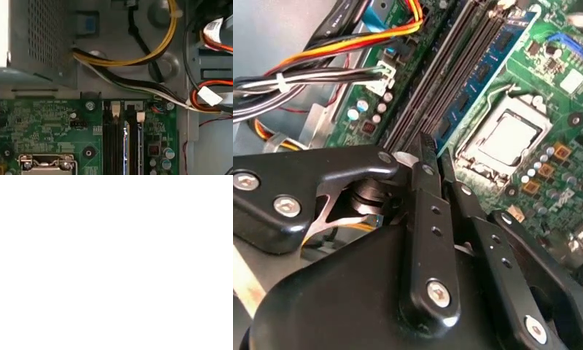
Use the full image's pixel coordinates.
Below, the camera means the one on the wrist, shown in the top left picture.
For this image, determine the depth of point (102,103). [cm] 22.3 centimeters
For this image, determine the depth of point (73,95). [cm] 23.2 centimeters
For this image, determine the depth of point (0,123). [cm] 22.0 centimeters
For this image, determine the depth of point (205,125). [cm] 23.7 centimeters
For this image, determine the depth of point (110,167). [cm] 21.5 centimeters
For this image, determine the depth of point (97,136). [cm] 22.2 centimeters
